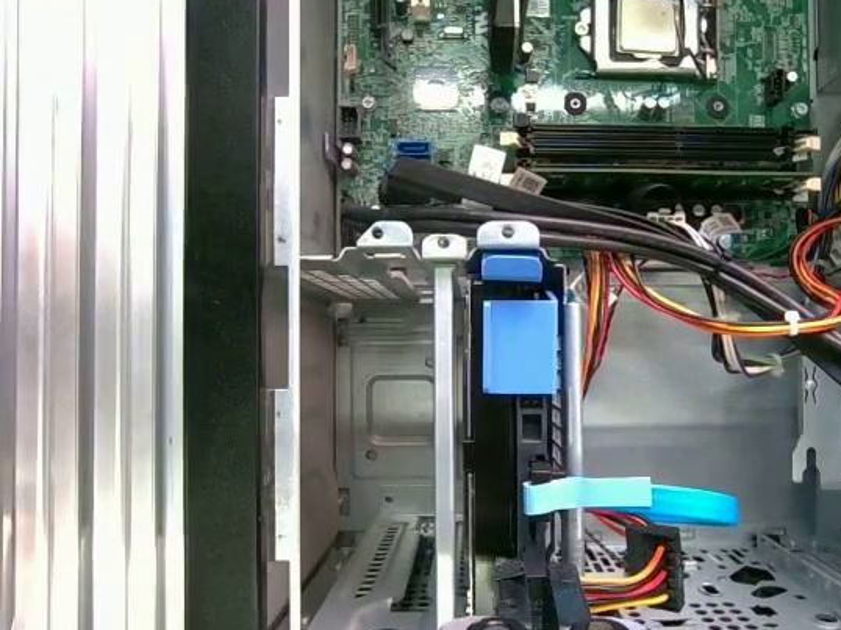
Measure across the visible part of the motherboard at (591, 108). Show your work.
True size ~ 24.3 cm
Edges: (338, 108), (810, 108)
Apparent size = 810 - 338 = 472 px
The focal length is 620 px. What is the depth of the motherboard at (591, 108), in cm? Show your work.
Distance = focal length * true size / apparent size = 620 * 24.3 / 472 = 31.9 cm
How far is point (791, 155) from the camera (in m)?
0.311
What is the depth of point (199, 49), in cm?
15.3
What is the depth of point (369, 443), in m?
0.320
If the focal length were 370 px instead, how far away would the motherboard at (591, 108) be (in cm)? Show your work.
Distance = focal length * true size / apparent size = 370 * 24.3 / 472 = 19.0 cm
